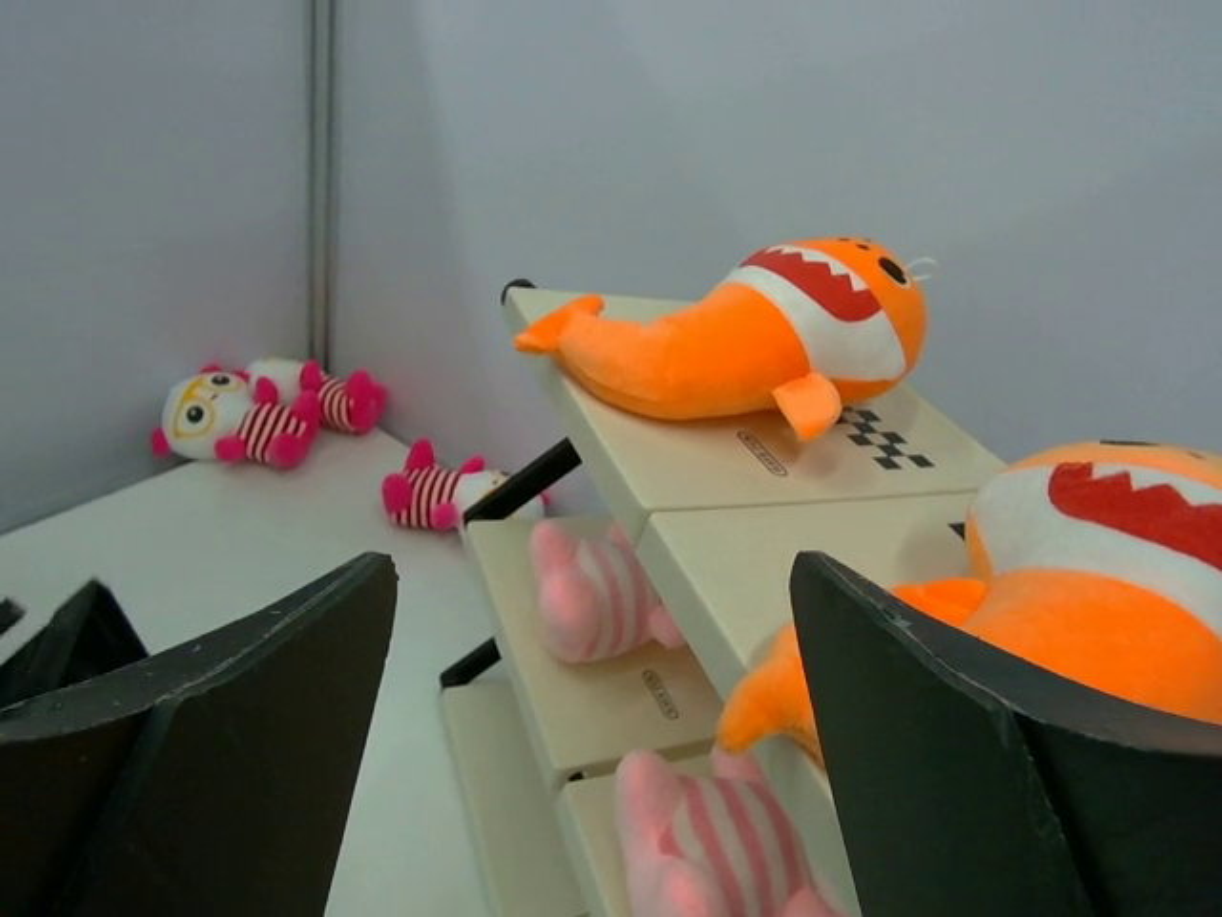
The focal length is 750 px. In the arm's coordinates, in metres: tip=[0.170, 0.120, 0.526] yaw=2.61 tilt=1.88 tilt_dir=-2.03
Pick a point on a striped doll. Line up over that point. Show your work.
Striped doll: at (600, 606)
Going straight down, the gripper lands at: (520, 817)
Offset right in the image ≈ 0.050 m
Offset up in the image ≈ 0.237 m
Image right, in the arm's axes = (cos(yaw), sin(yaw)) = (cos(2.61), sin(2.61)) = (-0.862, 0.507)
Image up, in the arm's axes = (-sin(yaw), cos(yaw)) = (-0.507, -0.862)
Move = offset right × image right + offset up × image up = 0.050 × (-0.862, 0.507) + 0.237 × (-0.507, -0.862) = (-0.163, -0.179) m
Goal = tip + move = (0.170, 0.120) + (-0.163, -0.179) = (0.007, -0.059) m
Length of the move = √((-0.163)² + (-0.179)²) = 0.242 m
Lined up already (within 0.02 m)? 0.242 ≥ 0.02, so no
